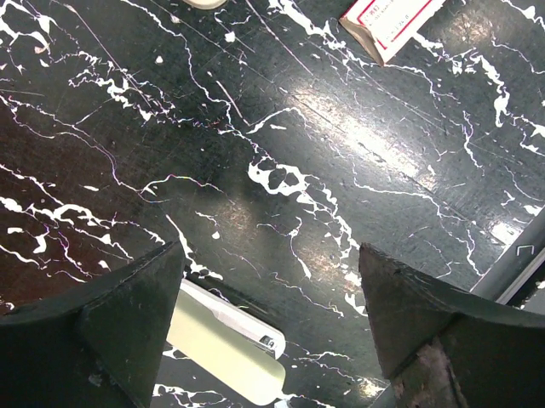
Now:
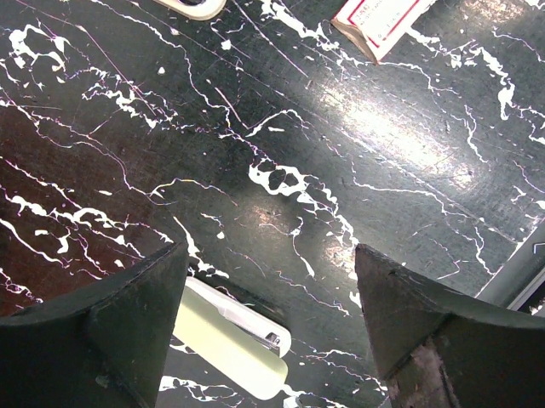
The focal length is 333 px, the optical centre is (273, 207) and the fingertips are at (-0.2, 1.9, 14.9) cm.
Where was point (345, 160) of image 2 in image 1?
[346, 160]
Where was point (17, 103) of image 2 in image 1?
out of view
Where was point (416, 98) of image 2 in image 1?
[418, 101]
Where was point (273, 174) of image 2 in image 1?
[274, 173]
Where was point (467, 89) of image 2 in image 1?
[466, 95]
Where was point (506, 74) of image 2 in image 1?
[502, 83]
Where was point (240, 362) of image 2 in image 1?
[238, 367]
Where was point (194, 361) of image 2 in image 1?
[182, 367]
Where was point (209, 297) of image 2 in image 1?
[202, 299]
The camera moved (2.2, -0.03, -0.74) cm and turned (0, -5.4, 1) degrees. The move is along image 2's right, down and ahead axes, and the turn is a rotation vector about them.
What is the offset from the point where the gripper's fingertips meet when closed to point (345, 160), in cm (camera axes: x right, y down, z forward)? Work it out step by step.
Same point in image 1: (346, 160)
Lens distortion: small
Corrected for the turn = (346, 160) rotated by (0, 5.4, -1) degrees = (379, 157)
Shift in x = 379 - 345 = 34 px
Pixels from centre = 379 - 273 = 106 px
Depth = (focal length * move right - pixels from centre * move ahead) / shift = (333 * 2.2 - 106 * (-0.74)) / 34 = (732.6 - (-78.44)) / 34 = 811.04 / 34 = 23.9 cm
Right of the camera = (x - centre x) * depth / focal length = (345 - 273) * 23.9 / 333 = 5.2 cm
Down from the camera = (y - centre y) * depth / focal length = (160 - 207) * 23.9 / 333 = -3.4 cm
Offset = (right, down, depth) - fingertips = (5.2, -3.4, 23.9) - (-0.2, 1.9, 14.9) = (5.4, -5.3, 9.0) cm
Is that point where the fingertips would close? no
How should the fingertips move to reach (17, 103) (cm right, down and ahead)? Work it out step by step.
Same point in image 1: out of view, so can't triangulate
Depth by eye: about 24.3 cm
Right of the camera: about -19.0 cm
Down from the camera: about -7.7 cm
Offset = (right, down, depth) - fingertips = (-19.0, -7.7, 24.3) - (-0.2, 1.9, 14.9) = (-18.8, -9.6, 9.4) cm
Is that point where the fingertips would close? no
